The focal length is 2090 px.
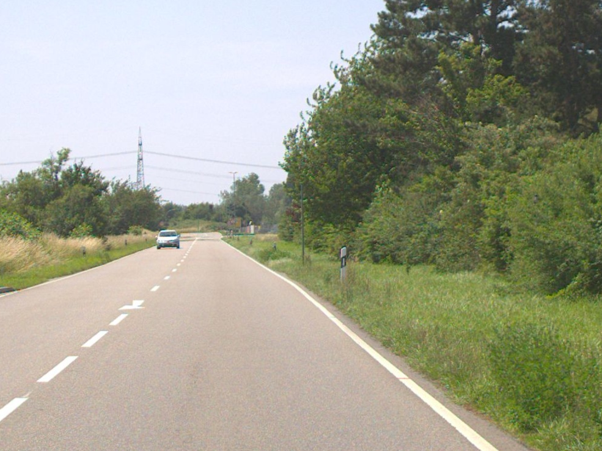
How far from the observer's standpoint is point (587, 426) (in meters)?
14.1

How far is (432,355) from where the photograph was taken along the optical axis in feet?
77.0

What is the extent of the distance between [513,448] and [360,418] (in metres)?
2.51

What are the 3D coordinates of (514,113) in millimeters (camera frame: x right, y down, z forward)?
(7245, -3805, 71410)

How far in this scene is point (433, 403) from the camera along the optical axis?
1781 centimetres

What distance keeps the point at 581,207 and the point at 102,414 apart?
2266 centimetres

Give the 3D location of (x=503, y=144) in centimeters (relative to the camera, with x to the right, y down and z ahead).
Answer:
(616, -244, 6404)

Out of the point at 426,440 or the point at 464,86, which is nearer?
the point at 426,440

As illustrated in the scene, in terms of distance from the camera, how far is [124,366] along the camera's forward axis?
2266cm

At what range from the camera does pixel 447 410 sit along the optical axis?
679 inches

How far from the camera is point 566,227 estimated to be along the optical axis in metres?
37.5

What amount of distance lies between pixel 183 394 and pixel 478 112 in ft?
188

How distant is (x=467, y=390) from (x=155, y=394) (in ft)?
9.31

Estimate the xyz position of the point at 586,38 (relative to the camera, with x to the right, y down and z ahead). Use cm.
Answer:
(968, -632, 7139)

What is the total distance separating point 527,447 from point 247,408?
375 centimetres

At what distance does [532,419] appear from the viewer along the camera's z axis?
15.6m

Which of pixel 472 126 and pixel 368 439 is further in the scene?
pixel 472 126

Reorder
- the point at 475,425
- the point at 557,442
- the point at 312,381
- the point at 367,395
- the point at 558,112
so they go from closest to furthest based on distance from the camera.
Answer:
the point at 557,442
the point at 475,425
the point at 367,395
the point at 312,381
the point at 558,112

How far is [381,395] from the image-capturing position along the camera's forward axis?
740 inches

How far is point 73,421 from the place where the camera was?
1637 centimetres

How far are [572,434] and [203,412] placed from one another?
397 centimetres

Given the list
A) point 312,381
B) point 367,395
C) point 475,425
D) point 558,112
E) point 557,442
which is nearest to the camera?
point 557,442

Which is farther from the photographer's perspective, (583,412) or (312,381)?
(312,381)
